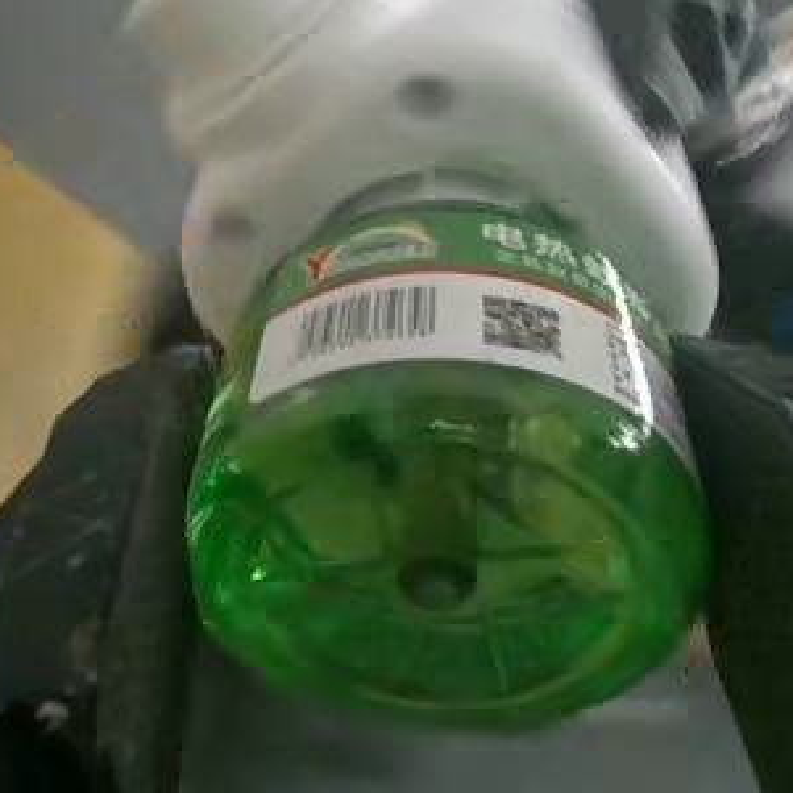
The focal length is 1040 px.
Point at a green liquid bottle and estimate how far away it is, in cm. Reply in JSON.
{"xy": [441, 512], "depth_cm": 7.5}
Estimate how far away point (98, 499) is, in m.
0.069
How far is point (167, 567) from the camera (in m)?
0.073
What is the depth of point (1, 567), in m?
0.063
